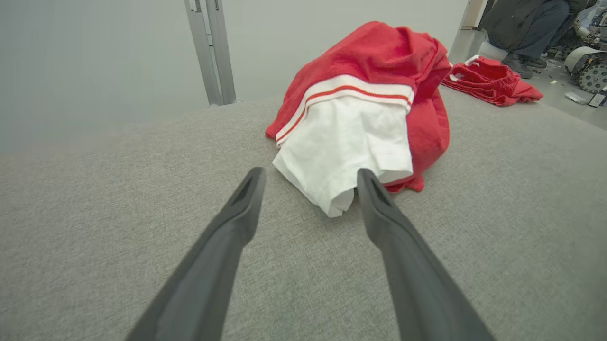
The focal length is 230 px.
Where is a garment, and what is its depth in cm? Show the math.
Position in the image: (365, 109)
Opposite edges: (314, 204), (419, 32)
Apparent span = sqrt((419 - 314)**2 + (204 - 32)**2) = 202 px
Actual span ~ 15.1 cm
Depth = focal length * actual span / apparent span = 230 * 15.1 / 202 = 17.2 cm
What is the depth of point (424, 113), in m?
0.185
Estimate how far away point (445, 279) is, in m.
0.057
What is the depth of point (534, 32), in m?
1.647
